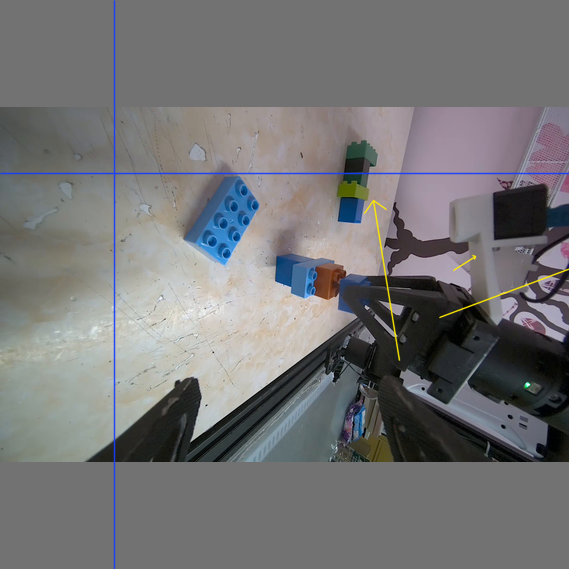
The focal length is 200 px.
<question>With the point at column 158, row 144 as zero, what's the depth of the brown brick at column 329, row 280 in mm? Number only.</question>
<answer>76</answer>
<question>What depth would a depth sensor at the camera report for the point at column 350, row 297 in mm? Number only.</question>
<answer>196</answer>
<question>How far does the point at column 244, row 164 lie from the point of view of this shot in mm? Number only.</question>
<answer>185</answer>
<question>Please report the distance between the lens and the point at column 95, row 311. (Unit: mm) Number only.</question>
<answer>124</answer>
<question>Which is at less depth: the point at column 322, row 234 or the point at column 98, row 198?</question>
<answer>point at column 98, row 198</answer>
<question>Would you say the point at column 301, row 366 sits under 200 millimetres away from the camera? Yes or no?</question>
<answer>no</answer>
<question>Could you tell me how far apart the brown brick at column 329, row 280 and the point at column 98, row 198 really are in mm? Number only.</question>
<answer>185</answer>
